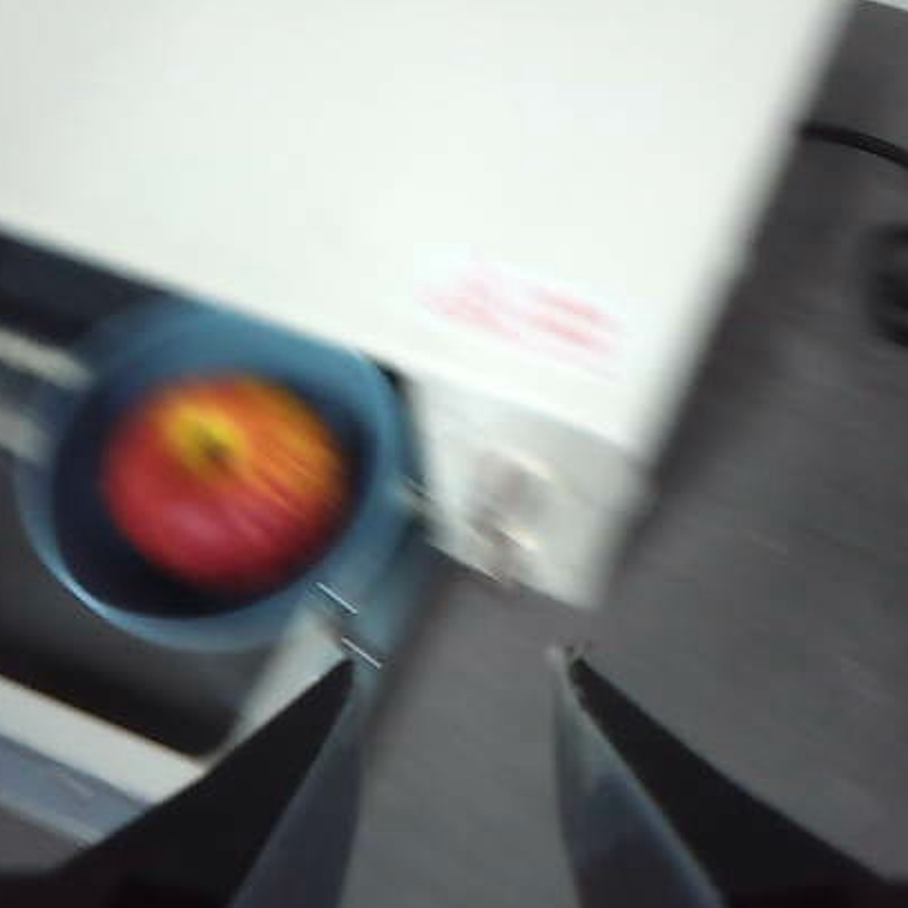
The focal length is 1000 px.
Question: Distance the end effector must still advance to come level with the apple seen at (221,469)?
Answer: Close to 6.7 inches.

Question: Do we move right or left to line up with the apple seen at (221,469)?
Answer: For the apple seen at (221,469), it's left.

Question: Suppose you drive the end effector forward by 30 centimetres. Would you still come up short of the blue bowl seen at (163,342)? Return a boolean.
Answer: False

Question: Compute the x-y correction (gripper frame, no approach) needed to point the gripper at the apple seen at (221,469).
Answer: The gripper should go 2.9 inches left and 1.2 inches down.

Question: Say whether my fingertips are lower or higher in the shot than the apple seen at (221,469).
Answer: In the shot, the fingertips appear lower than the apple seen at (221,469).

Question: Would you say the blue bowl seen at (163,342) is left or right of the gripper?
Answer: Left, judging by the image.

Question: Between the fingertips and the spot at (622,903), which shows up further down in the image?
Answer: In the image, the spot at (622,903) appears further down.

